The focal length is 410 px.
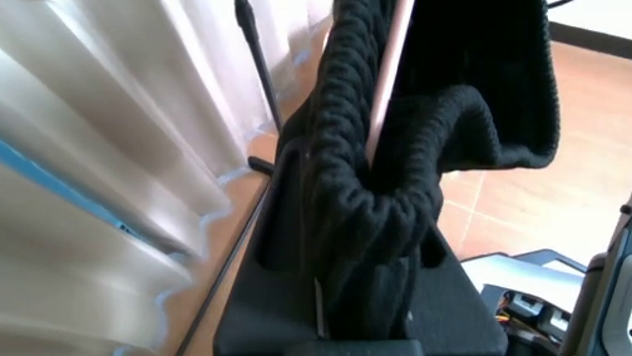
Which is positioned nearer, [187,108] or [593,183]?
[187,108]

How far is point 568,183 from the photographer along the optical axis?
4.649 feet

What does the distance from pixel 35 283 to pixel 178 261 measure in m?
0.545

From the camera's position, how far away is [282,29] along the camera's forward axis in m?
1.265

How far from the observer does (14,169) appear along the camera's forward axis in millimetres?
654

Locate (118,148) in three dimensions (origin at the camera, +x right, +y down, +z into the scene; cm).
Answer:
(-42.6, -6.4, 86.6)

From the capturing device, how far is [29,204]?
0.713 m

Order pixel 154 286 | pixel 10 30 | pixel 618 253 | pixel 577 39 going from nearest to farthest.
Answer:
1. pixel 618 253
2. pixel 10 30
3. pixel 154 286
4. pixel 577 39

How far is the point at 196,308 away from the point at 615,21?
1826mm

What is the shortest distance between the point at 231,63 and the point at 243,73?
8.9 centimetres

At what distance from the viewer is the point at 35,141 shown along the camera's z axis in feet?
2.208

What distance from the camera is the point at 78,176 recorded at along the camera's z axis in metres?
0.784

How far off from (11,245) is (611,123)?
1.815m

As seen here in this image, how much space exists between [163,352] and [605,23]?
1.960m

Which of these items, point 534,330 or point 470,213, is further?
point 470,213

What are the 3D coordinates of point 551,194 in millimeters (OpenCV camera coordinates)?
(796, 57, 1408)

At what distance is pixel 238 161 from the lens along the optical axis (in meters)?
1.434

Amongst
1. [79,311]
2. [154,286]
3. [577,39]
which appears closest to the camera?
[79,311]

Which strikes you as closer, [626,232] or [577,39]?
[626,232]

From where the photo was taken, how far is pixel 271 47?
1264mm

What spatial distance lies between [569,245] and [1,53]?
153.6 centimetres

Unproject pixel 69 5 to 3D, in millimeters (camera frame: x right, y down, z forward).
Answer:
(-398, -278, 635)

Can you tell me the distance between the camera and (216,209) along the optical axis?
56.03 inches
